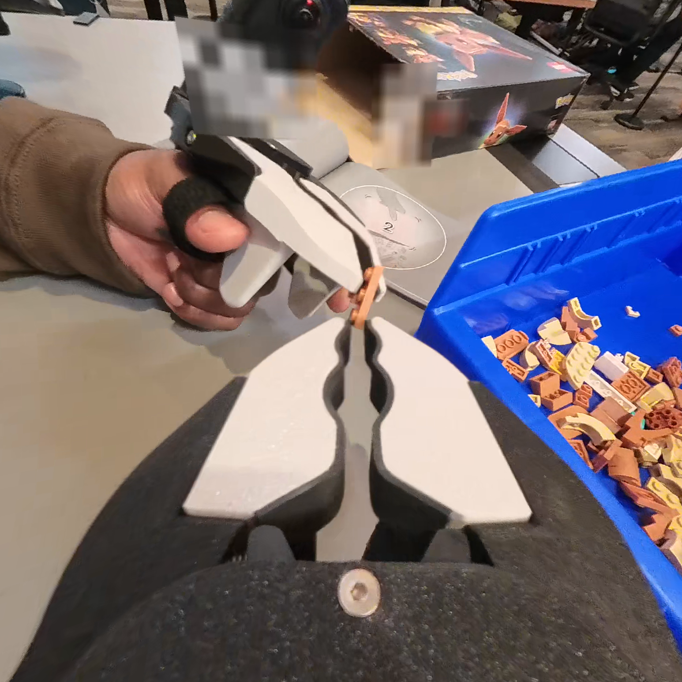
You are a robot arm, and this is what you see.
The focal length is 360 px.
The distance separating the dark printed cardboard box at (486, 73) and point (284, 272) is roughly 352 millimetres.
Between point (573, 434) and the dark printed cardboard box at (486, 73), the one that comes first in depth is point (573, 434).
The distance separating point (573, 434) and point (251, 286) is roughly 191 millimetres.
